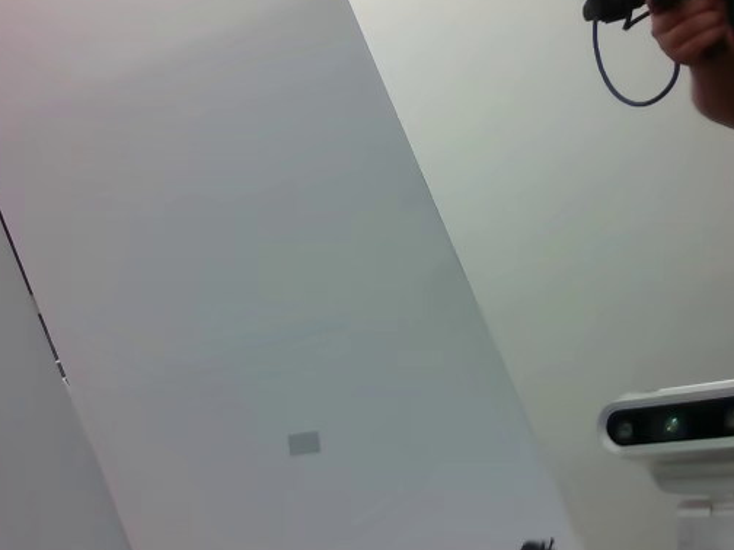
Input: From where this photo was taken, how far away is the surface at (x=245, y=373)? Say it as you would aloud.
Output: Eighty-seven centimetres.
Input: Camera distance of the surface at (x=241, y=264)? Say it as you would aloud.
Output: Eighty-eight centimetres.
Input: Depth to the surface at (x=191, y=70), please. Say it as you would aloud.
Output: Eighty-nine centimetres.
